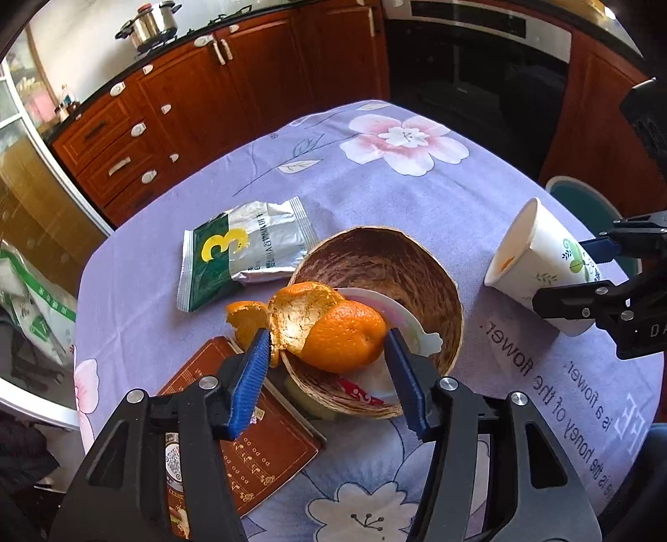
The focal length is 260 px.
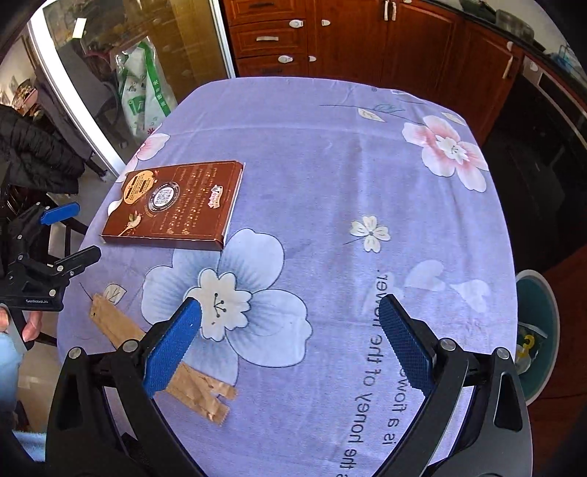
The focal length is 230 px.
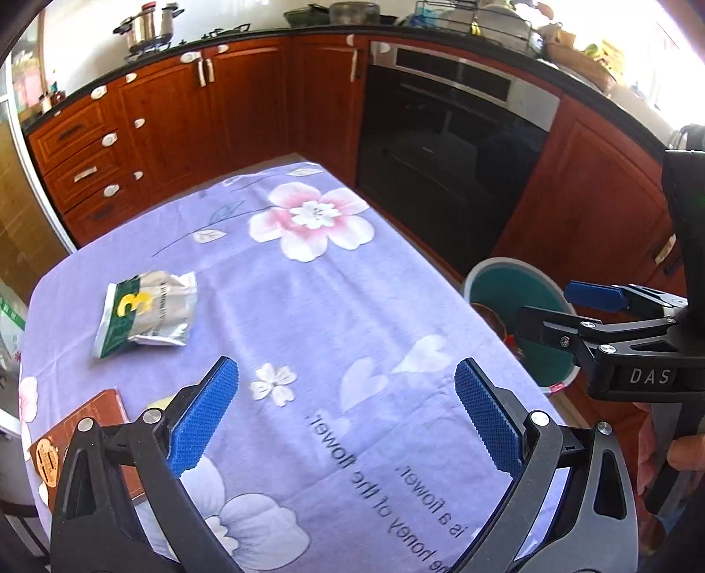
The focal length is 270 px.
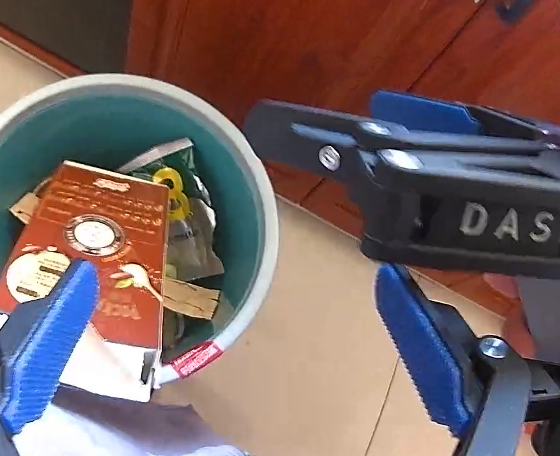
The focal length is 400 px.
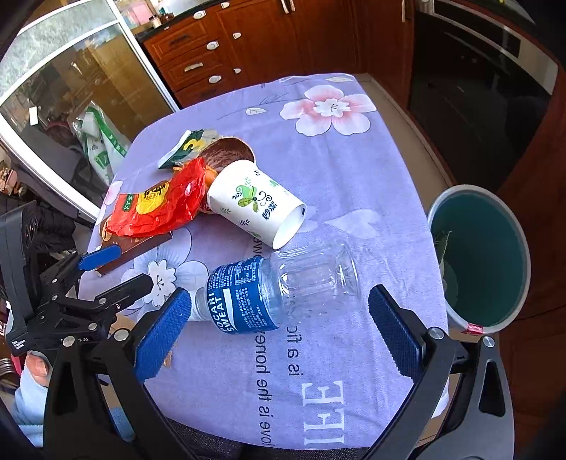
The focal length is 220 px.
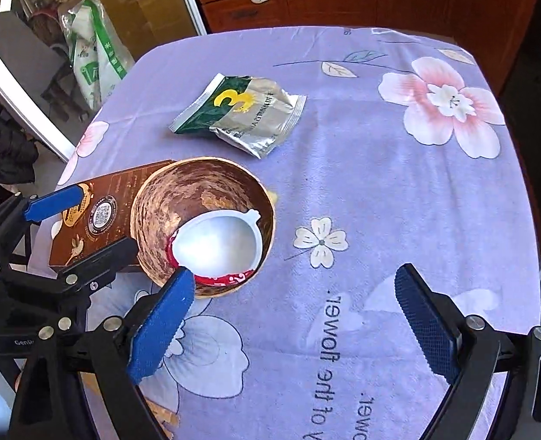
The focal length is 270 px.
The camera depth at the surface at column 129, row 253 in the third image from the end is 0.255 m.
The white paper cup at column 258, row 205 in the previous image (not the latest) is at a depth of 0.190 m.
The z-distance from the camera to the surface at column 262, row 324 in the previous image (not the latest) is 0.152 m.
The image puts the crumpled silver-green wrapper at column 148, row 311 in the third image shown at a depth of 0.228 m.
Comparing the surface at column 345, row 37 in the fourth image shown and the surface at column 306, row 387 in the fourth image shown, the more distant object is the surface at column 306, row 387 in the fourth image shown.
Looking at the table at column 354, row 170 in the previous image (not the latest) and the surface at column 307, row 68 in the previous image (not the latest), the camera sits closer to the table at column 354, row 170 in the previous image (not the latest).
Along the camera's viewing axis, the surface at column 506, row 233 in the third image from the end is 0.078 m out.
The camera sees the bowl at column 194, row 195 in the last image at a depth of 0.203 m.
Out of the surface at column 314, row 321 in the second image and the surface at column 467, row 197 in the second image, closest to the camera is the surface at column 314, row 321 in the second image.
